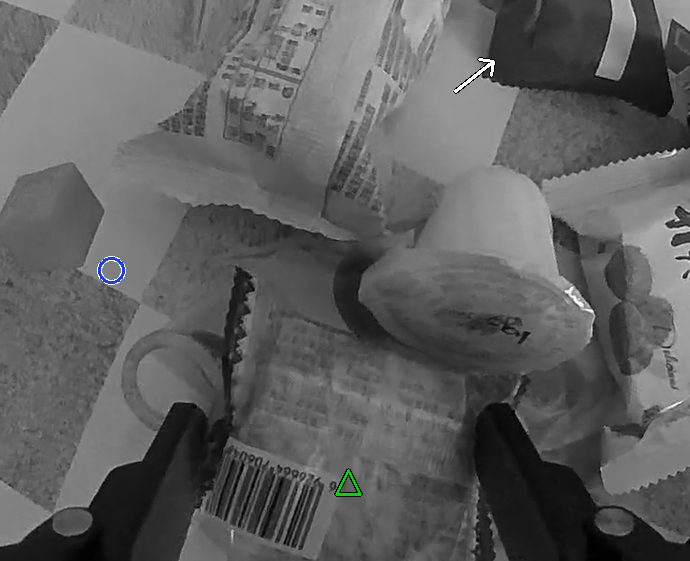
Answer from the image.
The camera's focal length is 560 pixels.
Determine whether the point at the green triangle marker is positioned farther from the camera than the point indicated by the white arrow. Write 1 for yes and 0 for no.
0
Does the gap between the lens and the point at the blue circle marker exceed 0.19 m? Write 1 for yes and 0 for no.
0
